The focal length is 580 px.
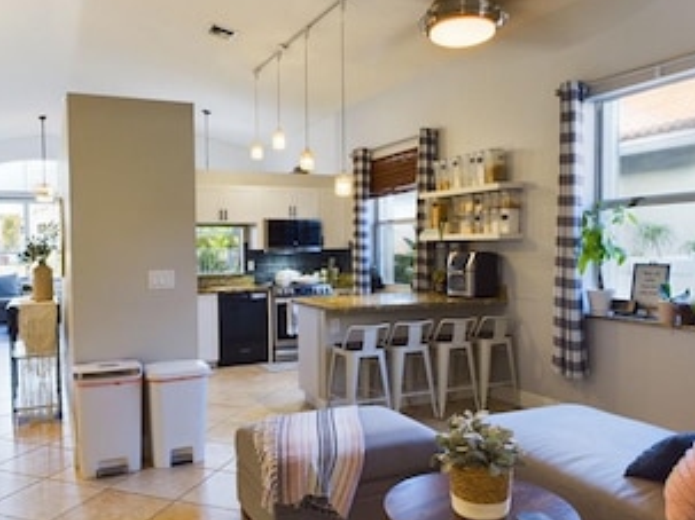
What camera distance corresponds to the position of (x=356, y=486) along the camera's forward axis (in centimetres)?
256

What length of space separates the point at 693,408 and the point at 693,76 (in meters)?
2.04

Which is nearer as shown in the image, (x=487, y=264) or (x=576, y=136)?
(x=576, y=136)

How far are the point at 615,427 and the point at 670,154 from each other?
6.82 ft

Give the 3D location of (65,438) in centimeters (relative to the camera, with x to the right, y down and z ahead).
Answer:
(-206, 130, 402)

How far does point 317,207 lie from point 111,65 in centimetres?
307

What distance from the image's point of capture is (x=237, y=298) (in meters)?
6.45

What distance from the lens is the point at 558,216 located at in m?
4.39

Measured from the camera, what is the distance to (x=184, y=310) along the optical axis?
3.81 metres

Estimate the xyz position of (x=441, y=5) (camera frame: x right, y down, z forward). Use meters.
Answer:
(0.34, -0.96, 2.23)

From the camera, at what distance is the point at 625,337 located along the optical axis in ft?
13.5

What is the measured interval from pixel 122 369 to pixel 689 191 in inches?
147

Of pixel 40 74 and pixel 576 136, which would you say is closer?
pixel 576 136

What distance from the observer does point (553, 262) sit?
4566 mm

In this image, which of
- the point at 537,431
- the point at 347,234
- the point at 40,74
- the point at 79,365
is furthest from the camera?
the point at 347,234

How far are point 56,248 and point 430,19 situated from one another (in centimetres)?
516

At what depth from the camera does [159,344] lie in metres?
3.76

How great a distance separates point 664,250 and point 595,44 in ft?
4.92

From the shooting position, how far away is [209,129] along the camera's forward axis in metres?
8.43

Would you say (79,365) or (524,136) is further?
(524,136)

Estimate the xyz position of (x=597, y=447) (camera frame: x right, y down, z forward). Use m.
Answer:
(1.04, 0.80, 2.54)

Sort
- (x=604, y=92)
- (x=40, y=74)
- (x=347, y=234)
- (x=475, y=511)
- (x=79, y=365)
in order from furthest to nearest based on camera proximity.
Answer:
1. (x=347, y=234)
2. (x=40, y=74)
3. (x=604, y=92)
4. (x=79, y=365)
5. (x=475, y=511)

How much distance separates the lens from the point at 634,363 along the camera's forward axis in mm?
4030
